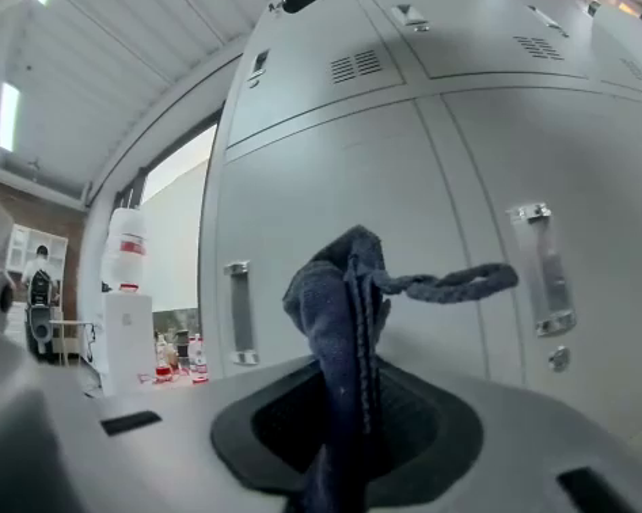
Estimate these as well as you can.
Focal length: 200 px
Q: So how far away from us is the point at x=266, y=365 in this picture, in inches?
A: 7.5 in
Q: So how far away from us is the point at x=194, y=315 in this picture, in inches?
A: 52.9 in
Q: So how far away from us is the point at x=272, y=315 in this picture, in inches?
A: 7.7 in
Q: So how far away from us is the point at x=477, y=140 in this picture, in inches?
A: 5.5 in
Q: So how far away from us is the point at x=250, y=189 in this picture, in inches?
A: 9.2 in
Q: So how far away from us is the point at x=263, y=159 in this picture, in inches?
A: 9.3 in
